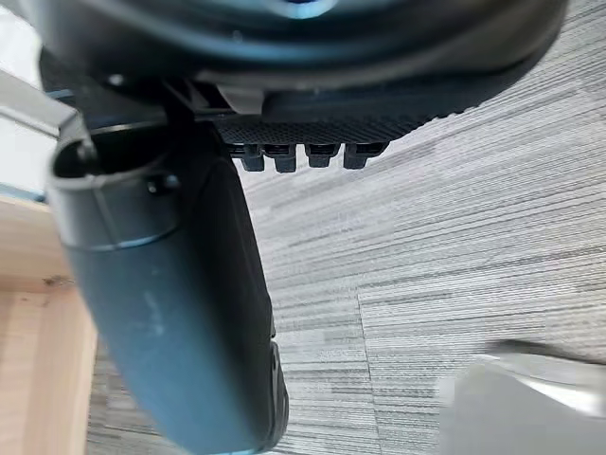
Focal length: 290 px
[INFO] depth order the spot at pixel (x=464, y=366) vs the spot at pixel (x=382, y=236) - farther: spot at pixel (x=382, y=236)
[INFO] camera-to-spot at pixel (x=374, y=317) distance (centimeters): 60.4
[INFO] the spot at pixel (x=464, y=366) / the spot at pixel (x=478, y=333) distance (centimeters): 6.3
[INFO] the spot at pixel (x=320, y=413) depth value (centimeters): 61.8
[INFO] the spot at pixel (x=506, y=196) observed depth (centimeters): 52.6
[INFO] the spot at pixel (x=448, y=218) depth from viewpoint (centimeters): 57.1
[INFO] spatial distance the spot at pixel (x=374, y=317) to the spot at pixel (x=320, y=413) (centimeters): 24.1
